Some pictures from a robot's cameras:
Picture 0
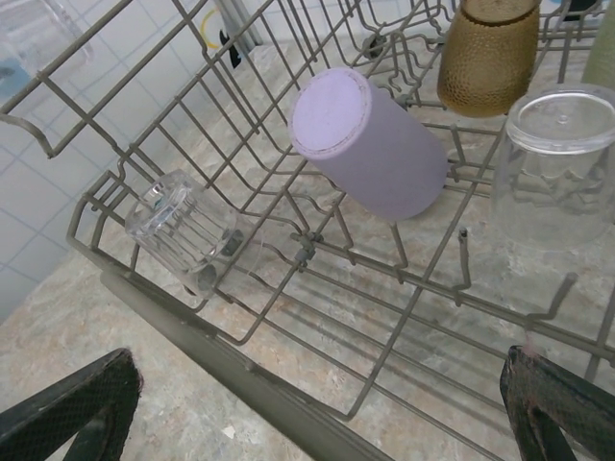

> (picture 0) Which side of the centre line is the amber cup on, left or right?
right
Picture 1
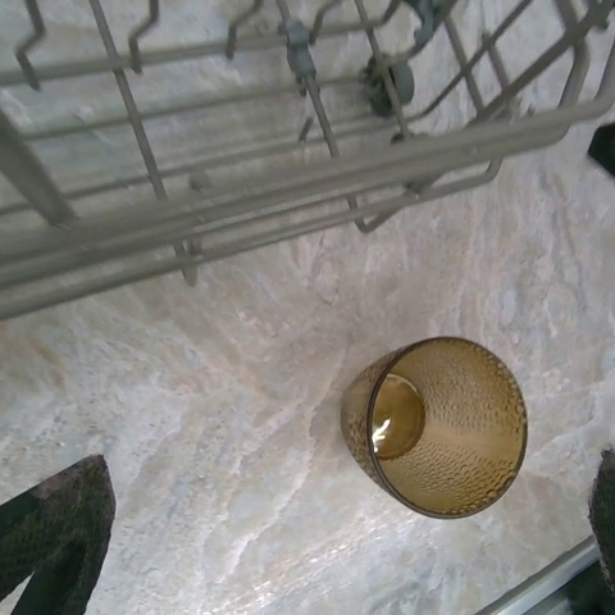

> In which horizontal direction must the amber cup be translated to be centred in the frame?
left
